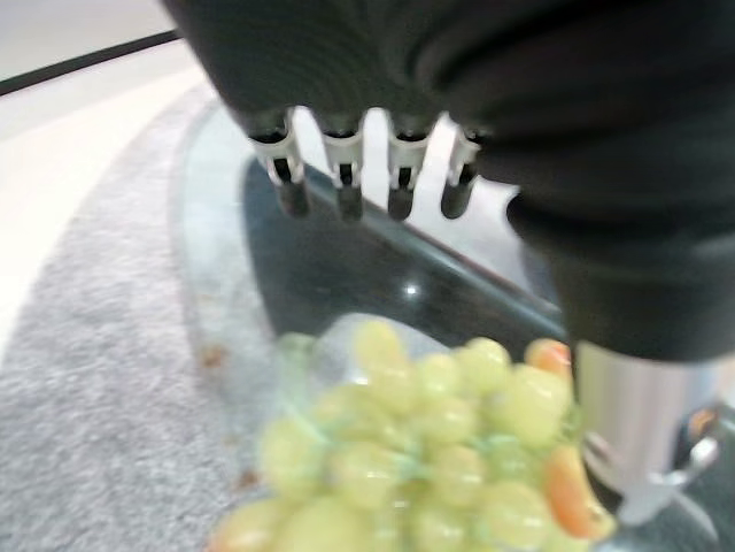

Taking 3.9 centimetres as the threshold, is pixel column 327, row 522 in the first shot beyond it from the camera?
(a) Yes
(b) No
a
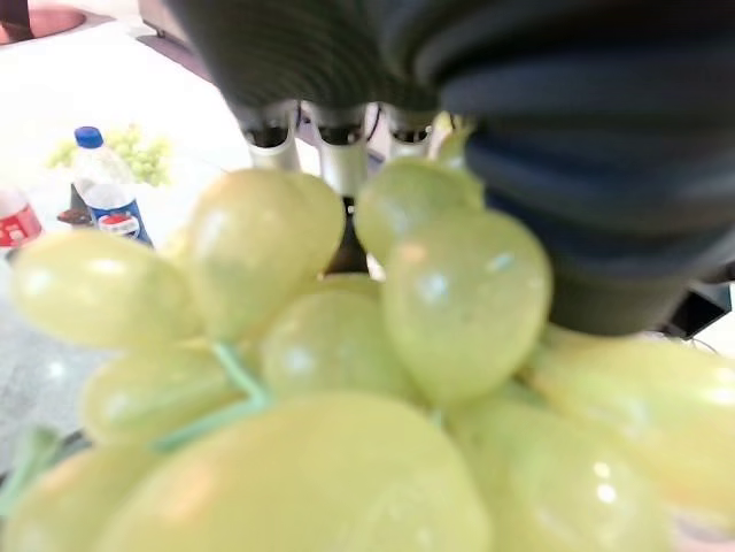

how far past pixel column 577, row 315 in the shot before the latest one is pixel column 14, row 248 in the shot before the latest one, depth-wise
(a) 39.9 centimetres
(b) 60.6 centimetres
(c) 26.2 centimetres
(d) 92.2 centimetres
b
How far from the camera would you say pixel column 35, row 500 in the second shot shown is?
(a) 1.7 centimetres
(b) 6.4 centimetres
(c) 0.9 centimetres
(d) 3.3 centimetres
b
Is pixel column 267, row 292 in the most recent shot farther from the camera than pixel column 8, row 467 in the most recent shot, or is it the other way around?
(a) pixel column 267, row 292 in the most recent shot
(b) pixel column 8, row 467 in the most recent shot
b
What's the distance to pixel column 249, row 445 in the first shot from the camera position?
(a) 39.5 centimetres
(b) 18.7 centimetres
b
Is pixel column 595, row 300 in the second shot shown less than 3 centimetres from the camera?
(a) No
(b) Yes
a
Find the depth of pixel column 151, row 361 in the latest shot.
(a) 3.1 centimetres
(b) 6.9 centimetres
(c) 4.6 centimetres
b
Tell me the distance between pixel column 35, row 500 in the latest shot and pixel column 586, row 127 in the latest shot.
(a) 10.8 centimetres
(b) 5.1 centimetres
a
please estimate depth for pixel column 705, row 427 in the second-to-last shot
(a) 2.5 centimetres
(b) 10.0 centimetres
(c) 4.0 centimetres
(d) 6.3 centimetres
d
